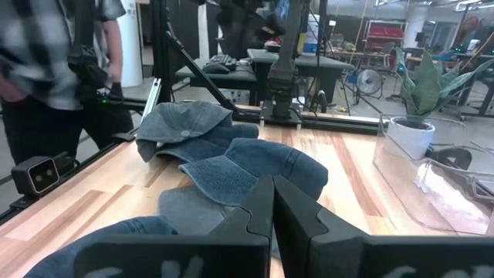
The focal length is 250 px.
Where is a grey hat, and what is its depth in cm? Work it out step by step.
Pixel: (177, 122)
Opposite edges: (137, 139), (218, 105)
Size in the image = sqrt((218 - 137)**2 + (139 - 105)**2) = 88 px
True size ~ 16.9 cm
Distance from the camera = focal length * true size / size in the image = 250 * 16.9 / 88 = 48.0 cm
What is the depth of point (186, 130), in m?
0.50
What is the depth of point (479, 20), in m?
3.09
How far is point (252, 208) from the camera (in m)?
0.07
